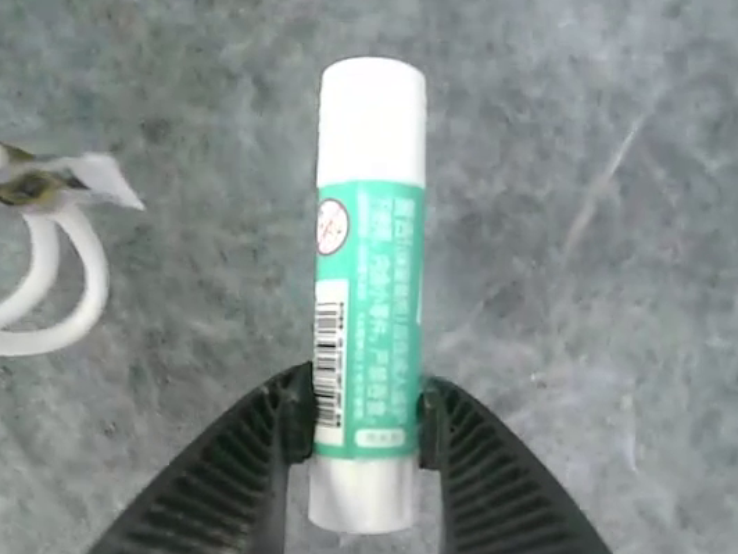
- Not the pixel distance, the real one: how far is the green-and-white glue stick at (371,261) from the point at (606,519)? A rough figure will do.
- 4 inches or so.
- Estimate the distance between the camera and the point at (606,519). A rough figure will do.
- The point at (606,519) sits about 7 inches away.
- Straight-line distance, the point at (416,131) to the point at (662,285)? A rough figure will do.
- Roughly 3 inches.
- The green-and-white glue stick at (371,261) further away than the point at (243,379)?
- No
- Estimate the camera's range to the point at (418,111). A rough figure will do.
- The camera is 5 inches from the point at (418,111).
